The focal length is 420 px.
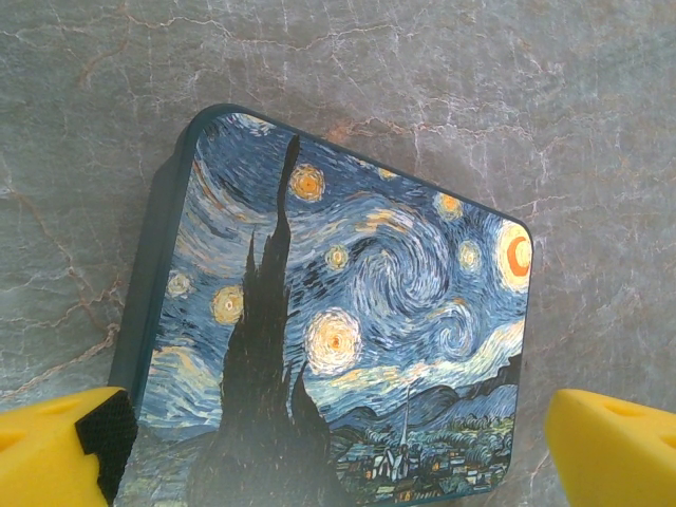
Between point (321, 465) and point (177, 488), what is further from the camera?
point (321, 465)

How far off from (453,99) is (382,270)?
0.189 meters

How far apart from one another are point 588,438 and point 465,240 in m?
0.110

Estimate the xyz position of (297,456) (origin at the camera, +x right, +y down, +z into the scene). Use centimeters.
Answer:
(-1.2, 6.6, 13.5)

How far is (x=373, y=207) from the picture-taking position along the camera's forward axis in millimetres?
153

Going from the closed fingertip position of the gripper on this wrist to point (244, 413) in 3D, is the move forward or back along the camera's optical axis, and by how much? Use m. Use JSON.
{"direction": "forward", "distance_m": 0.032}

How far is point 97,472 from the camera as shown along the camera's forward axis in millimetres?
82

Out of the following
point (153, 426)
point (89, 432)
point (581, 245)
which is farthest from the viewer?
point (581, 245)

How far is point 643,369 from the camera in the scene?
1.479 ft

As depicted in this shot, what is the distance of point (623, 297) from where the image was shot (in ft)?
1.400

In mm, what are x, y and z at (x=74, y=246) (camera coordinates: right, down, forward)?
(-104, -3, 166)

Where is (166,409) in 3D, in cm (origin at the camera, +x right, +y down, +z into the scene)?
(-4.6, 4.3, 11.4)

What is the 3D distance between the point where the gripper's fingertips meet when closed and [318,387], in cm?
4.8

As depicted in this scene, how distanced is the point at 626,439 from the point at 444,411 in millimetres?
109

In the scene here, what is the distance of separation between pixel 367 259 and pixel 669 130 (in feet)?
1.808

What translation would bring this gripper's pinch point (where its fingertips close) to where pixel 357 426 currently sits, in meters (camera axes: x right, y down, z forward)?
(0.008, 0.027, 0.055)

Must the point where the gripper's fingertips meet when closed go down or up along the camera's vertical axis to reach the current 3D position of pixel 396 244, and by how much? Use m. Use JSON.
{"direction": "up", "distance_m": 0.039}

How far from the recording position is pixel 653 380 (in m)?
0.462

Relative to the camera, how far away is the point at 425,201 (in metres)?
0.168

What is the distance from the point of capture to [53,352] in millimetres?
161

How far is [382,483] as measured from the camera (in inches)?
6.07

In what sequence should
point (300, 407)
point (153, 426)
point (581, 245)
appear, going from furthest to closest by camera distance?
point (581, 245) → point (300, 407) → point (153, 426)

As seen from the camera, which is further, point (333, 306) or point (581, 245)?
point (581, 245)

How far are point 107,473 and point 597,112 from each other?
480 mm

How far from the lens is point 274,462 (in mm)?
131

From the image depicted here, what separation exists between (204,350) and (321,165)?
7.0 cm

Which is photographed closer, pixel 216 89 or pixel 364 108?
pixel 216 89
